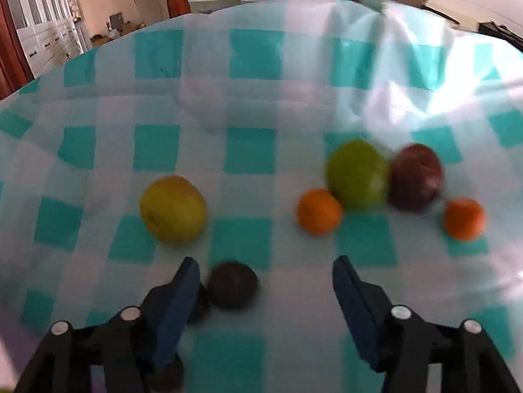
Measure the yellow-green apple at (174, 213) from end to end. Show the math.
True span ≈ 6.2 cm
Edges: (155, 180), (192, 242)
Apparent span = √((192 - 155)² + (242 - 180)²) = 72 px
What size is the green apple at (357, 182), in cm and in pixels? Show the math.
True span ≈ 6.3 cm
Edges: (357, 138), (357, 210)
Apparent span = 210 - 138 = 72 px
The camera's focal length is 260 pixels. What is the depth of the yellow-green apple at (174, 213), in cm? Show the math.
Distance from the camera = focal length · true span / apparent span = 260 · 6.2 / 72 = 22.4 cm
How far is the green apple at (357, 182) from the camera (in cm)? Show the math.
Distance from the camera = focal length · true span / apparent span = 260 · 6.3 / 72 = 22.8 cm
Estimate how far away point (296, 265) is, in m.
0.212
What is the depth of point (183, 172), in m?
0.285
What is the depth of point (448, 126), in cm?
25.8
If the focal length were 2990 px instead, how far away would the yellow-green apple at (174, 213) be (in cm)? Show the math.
Distance from the camera = focal length · true span / apparent span = 2990 · 6.2 / 72 = 257.5 cm
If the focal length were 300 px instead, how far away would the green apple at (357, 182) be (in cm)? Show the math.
Distance from the camera = focal length · true span / apparent span = 300 · 6.3 / 72 = 26.2 cm
